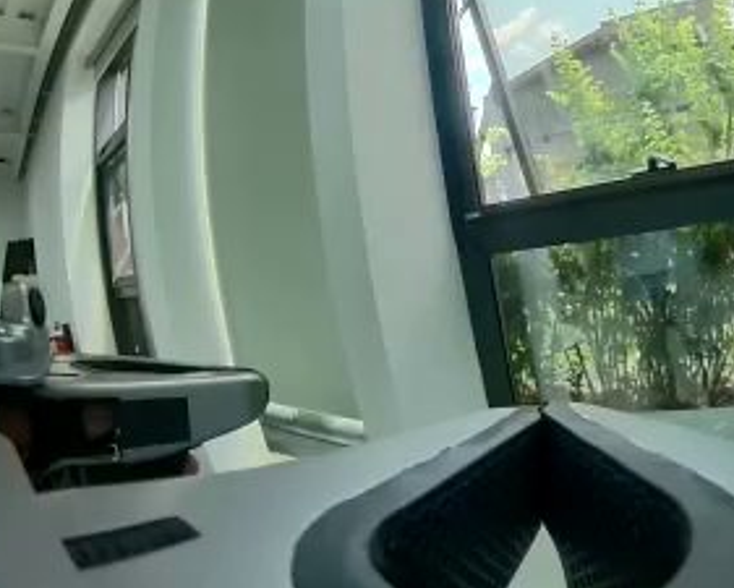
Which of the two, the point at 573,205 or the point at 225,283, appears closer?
the point at 573,205

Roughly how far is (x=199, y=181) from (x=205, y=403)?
1.257 metres

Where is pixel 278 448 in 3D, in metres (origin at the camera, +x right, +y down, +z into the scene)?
(-0.303, 0.493, 1.374)

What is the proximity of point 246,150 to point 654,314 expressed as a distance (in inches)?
43.89

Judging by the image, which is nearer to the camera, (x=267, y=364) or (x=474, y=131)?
(x=474, y=131)

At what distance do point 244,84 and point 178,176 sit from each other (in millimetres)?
356

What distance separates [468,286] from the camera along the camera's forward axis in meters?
0.786

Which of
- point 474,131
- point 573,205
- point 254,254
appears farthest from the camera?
point 254,254

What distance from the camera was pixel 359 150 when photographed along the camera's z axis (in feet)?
1.902

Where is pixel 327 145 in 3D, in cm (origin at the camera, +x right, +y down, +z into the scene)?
(-6.9, -22.0, 60.5)

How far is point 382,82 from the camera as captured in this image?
61.7cm

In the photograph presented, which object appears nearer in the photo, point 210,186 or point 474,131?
point 474,131

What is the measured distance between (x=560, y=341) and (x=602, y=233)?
0.309m

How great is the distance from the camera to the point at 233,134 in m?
1.169

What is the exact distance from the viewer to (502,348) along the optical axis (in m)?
0.846

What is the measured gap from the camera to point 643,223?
53.5 centimetres

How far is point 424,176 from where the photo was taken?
0.697m

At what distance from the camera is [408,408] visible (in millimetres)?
631

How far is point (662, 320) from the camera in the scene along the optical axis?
64.8cm

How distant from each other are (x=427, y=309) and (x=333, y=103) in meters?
0.363

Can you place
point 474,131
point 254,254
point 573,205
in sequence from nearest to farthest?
point 573,205 → point 474,131 → point 254,254

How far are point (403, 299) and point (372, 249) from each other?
98 millimetres

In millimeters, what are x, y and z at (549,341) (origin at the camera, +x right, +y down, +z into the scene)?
(394, 118, 832)
